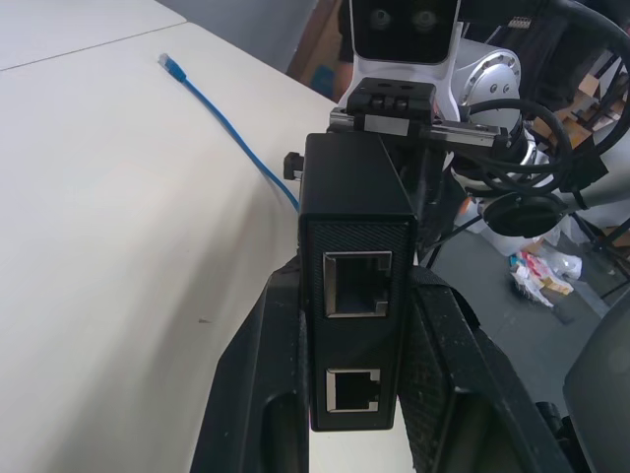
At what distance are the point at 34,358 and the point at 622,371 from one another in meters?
0.346

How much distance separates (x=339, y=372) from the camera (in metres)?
0.081

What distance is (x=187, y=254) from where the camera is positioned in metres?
0.264

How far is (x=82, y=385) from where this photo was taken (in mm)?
179

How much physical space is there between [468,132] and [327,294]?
0.398ft

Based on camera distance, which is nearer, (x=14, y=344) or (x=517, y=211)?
(x=14, y=344)

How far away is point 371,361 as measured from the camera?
3.13 inches

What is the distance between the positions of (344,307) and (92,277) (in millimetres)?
195

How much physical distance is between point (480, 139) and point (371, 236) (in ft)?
0.380

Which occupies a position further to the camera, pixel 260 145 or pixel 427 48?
pixel 260 145

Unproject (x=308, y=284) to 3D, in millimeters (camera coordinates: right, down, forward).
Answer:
(-1, 9, 75)

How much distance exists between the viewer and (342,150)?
104mm

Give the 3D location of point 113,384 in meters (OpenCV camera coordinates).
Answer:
(-0.097, 0.071, 0.186)

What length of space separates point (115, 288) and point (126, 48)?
1.179 ft

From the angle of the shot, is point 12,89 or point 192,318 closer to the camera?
point 192,318

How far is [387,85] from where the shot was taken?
174 millimetres

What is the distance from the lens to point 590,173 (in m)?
0.327

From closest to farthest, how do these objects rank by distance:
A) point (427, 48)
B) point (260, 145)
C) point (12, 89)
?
point (427, 48) < point (12, 89) < point (260, 145)

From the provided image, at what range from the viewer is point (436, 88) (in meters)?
0.173

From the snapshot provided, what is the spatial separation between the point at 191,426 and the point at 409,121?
0.578 ft

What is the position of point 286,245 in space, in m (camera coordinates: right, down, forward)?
(-0.023, 0.006, 0.316)

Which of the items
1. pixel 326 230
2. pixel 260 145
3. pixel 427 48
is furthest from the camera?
pixel 260 145

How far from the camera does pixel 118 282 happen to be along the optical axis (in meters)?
0.225
